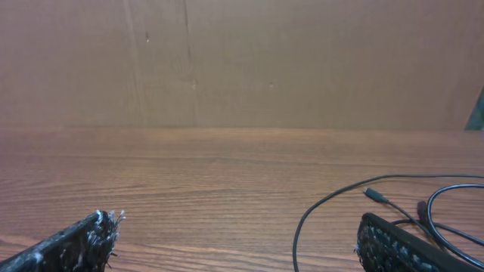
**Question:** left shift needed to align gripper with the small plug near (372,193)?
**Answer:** No.

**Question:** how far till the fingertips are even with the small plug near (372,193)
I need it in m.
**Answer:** Approximately 0.238 m.

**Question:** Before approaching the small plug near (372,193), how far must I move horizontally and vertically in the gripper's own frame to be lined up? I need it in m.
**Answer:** Right 0.205 m, then down 0.171 m.

